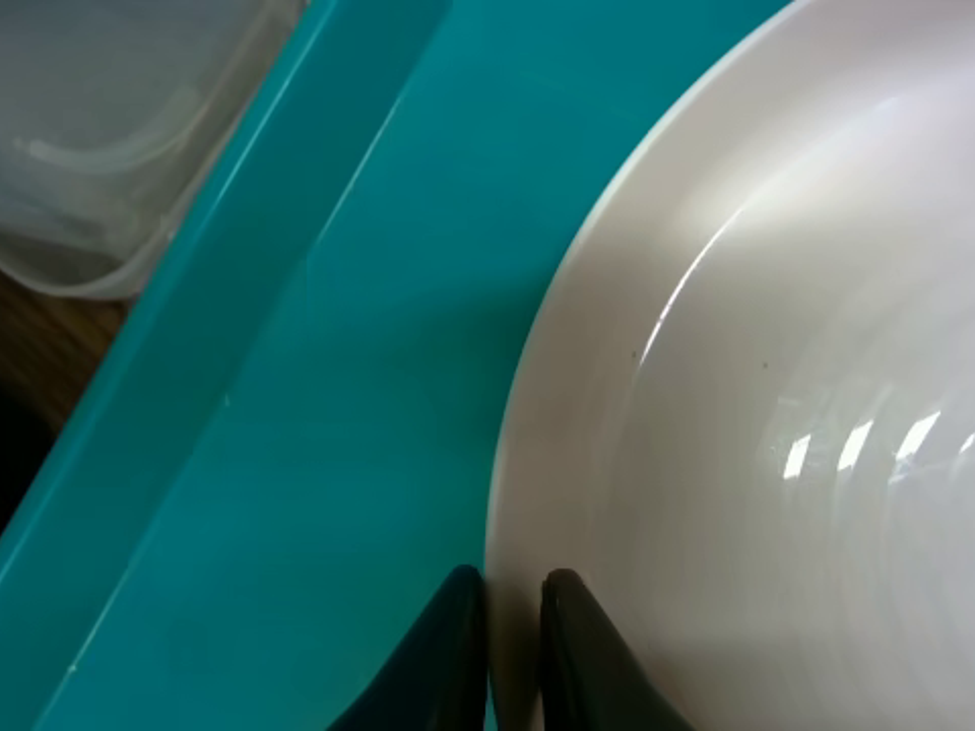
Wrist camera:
Lining up with the plate at [843, 407] — what's the left/right and up/down move for the gripper?
Answer:
Right 1.9 in, up 1.0 in
What's the approach distance from the fingertips to the plate at [843, 407]?
Answer:
Roughly 0.5 in
